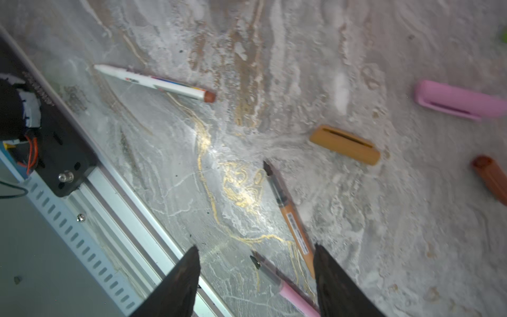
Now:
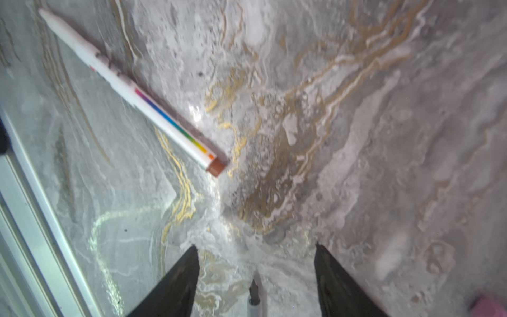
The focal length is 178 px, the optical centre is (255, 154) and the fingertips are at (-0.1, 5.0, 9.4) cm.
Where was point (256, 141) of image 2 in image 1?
[226, 70]
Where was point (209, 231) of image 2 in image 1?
[224, 146]
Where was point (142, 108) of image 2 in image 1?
[158, 83]
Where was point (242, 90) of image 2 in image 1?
[205, 46]
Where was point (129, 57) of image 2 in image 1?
[142, 65]
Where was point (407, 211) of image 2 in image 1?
[333, 58]
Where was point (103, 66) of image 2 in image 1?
[132, 74]
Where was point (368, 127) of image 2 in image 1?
[281, 22]
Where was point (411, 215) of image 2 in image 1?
[336, 58]
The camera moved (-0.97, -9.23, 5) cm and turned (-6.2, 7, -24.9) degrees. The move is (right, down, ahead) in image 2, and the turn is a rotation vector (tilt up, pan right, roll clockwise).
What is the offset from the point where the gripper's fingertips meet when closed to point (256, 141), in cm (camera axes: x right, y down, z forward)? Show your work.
Match in image 1: (226, 70)
Lens distortion: small
Without the rotation = (226, 70) rotated by (6.2, -7, 24.9) degrees = (247, 34)
Disparity in y = 34 - 141 = -107 px
Pixels from centre = 34 - 154 = -120 px
Depth = (focal length × move down - pixels from centre × move ahead) / disparity = (178 × (-9.23) - (-120) × 5) / (-107) = (-1642.94 - (-600)) / (-107) = -1042.94 / (-107) = 9.7 cm
Right of the camera = (x - centre x) × depth / focal length = (256 - 255) × 9.7 / 178 = 0.1 cm
Down from the camera = (y - centre y) × depth / focal length = (141 - 154) × 9.7 / 178 = -0.7 cm
From the fingertips = (right, down, depth) - fingertips = (0.1, -0.7, 9.7) - (-0.1, 5.0, 9.4) = (0.2, -5.7, 0.3) cm
Would closing now pinch that exact spot? no
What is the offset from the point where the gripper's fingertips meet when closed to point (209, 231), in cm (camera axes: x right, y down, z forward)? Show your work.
Match in image 1: (224, 146)
Lens distortion: small
Without the rotation = (224, 146) rotated by (6.2, -7, 24.9) degrees = (212, 109)
Disparity in y = 109 - 231 = -122 px
Pixels from centre = 109 - 154 = -45 px
Depth = (focal length × move down - pixels from centre × move ahead) / disparity = (178 × (-9.23) - (-45) × 5) / (-122) = (-1642.94 - (-225)) / (-122) = -1417.94 / (-122) = 11.6 cm
Right of the camera ≈ -3.0 cm
Down from the camera ≈ 4.7 cm
From the fingertips = (right, down, depth) - fingertips = (-3.0, 4.7, 11.6) - (-0.1, 5.0, 9.4) = (-2.9, -0.3, 2.2) cm
Would closing now pinch that exact spot? no
